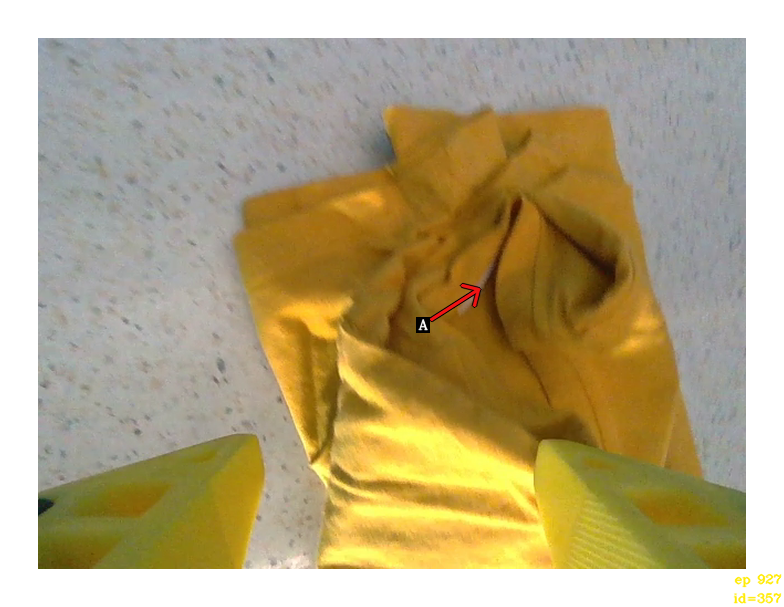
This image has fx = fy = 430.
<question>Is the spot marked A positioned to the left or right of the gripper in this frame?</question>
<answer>right</answer>
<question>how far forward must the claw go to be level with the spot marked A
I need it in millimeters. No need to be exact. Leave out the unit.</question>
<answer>99</answer>
